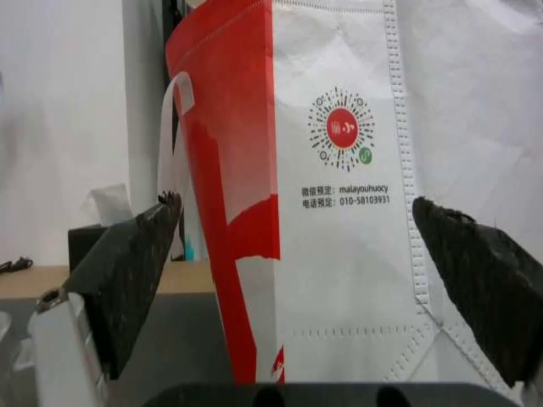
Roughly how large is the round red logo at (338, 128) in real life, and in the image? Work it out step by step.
Physical span ≈ 2.2 cm
Edge pixels: (326, 128), (358, 128)
Span in pixels = 358 - 326 = 32 px
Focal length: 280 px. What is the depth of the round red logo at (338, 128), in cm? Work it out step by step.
Distance from the camera = focal length * physical span / span in pixels = 280 * 2.2 / 32 = 19.2 cm
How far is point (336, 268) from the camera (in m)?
0.184
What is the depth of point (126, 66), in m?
0.855
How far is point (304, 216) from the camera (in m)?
0.186
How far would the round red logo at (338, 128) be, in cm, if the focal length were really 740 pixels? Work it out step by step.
Distance from the camera = focal length * physical span / span in pixels = 740 * 2.2 / 32 = 50.9 cm
